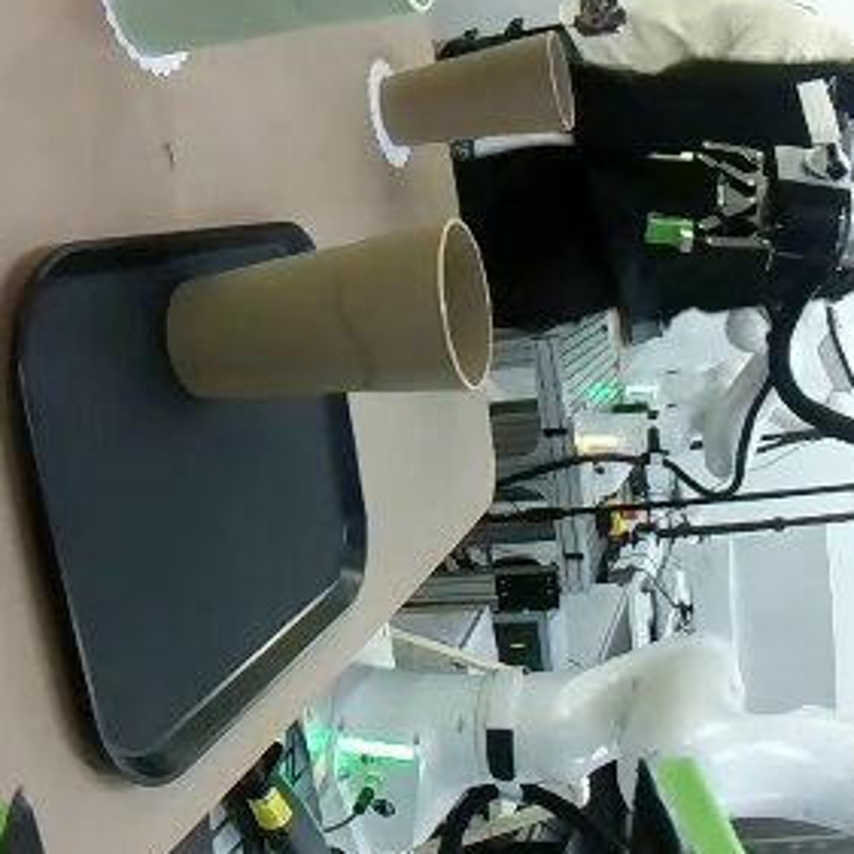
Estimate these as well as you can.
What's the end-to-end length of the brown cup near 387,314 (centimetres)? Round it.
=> Somewhere around 17 cm.
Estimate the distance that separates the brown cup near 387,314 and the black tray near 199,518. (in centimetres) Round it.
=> Somewhere around 16 cm.
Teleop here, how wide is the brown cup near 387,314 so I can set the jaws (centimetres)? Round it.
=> Best guess: 7 cm.
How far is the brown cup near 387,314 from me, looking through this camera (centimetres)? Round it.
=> Maybe 52 cm.
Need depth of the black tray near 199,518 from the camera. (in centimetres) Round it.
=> 59 cm or so.
